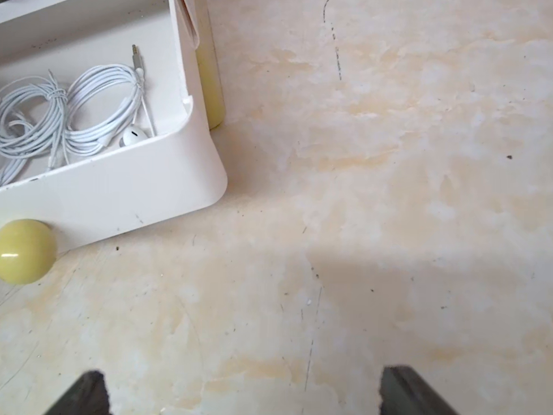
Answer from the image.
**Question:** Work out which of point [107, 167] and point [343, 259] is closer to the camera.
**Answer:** Point [107, 167]

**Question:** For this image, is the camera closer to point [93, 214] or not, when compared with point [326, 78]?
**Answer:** Yes

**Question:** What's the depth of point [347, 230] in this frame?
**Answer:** 268 millimeters

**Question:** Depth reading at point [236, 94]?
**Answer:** 352 millimeters

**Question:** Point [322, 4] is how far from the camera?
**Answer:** 400 millimeters

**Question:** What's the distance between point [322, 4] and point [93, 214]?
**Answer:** 330 millimeters

